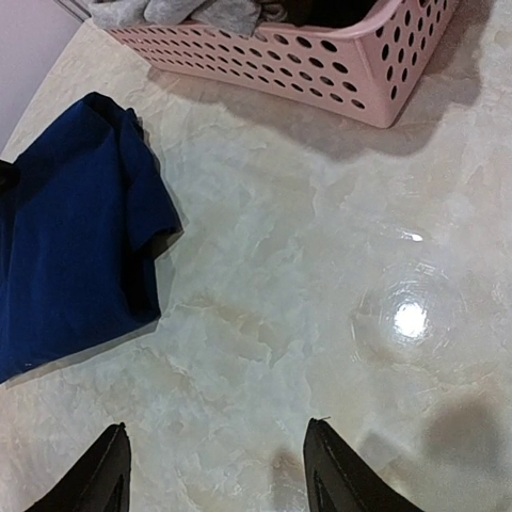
Which way should the basket near (358, 72) slide to get closer to the centre of the photo, left or right?

left

Which half of the picture (right or left) would you mask so that the part of the basket near (358, 72) stays visible?

left

